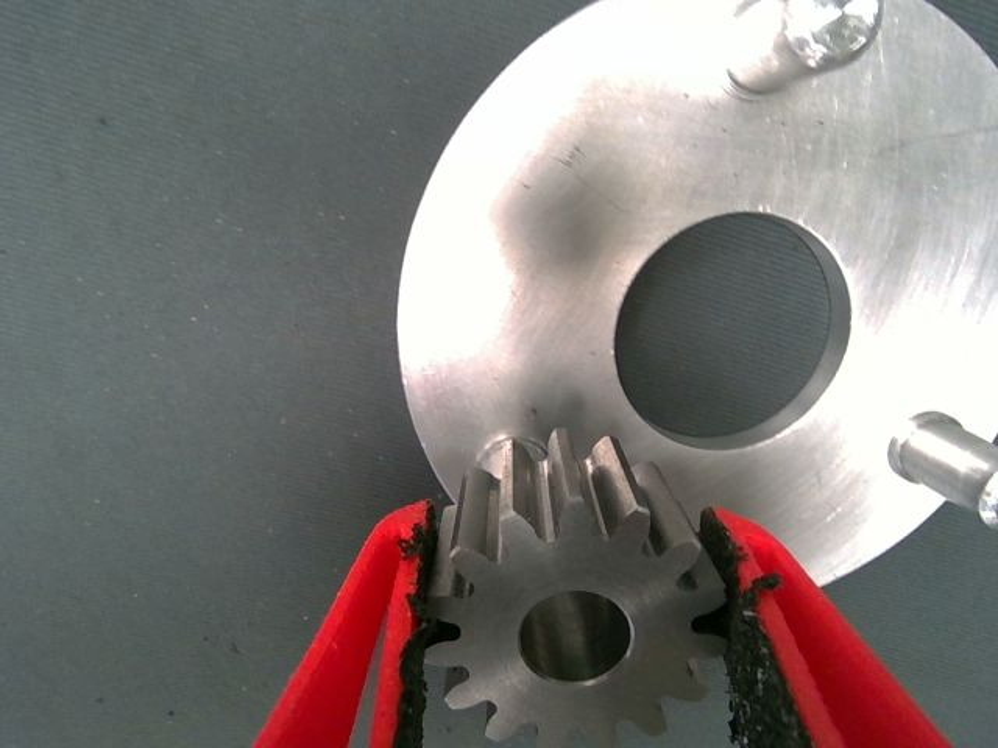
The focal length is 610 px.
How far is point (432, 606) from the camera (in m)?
0.078
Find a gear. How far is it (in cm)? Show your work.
Position in the image: (573, 572)
Edges: (431, 585), (722, 593)
Size in the image = sqrt((722 - 431)**2 + (593 - 585)**2) = 291 px
Physical size ~ 3.8 cm
Depth = focal length * physical size / size in the image = 610 * 3.8 / 291 = 8.0 cm
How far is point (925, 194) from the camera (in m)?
0.117
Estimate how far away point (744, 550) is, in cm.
7.9
